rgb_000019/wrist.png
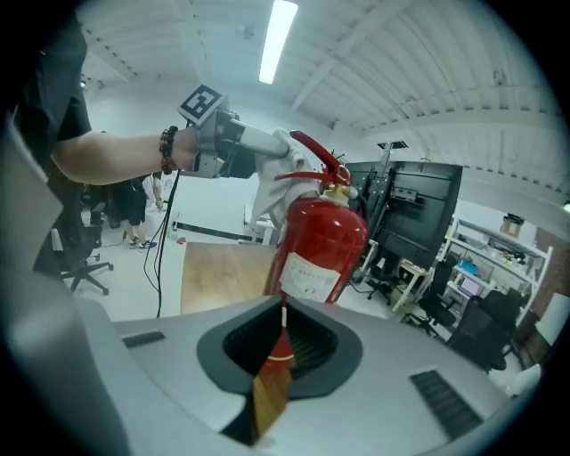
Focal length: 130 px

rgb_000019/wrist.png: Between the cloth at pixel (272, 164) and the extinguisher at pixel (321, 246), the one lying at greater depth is the cloth.
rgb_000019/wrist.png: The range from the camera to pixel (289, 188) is 20 centimeters.
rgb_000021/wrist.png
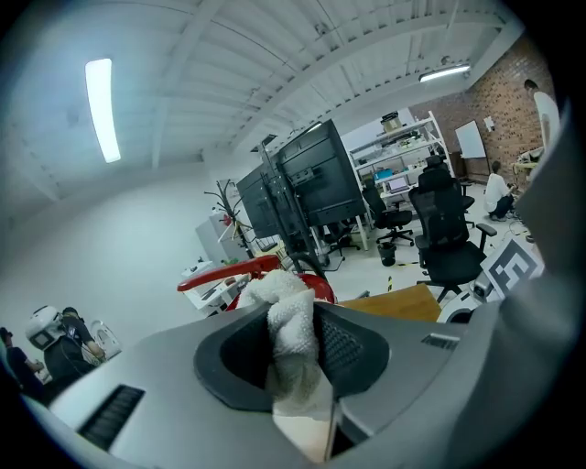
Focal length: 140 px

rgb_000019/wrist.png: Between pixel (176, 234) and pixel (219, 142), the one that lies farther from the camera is pixel (176, 234).
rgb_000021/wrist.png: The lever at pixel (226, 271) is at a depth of 12 centimeters.
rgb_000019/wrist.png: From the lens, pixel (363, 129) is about 223 centimeters away.
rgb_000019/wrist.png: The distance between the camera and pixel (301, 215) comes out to 17 centimeters.
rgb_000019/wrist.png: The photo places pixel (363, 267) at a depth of 232 centimeters.
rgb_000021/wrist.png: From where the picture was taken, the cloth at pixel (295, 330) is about 6 centimeters away.
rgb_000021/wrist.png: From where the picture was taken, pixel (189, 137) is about 174 centimeters away.
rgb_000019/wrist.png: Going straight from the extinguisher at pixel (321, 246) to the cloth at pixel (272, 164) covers 15 centimeters.
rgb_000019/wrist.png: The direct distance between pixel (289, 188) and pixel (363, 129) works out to 330 centimeters.
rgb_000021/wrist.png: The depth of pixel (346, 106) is 234 centimeters.
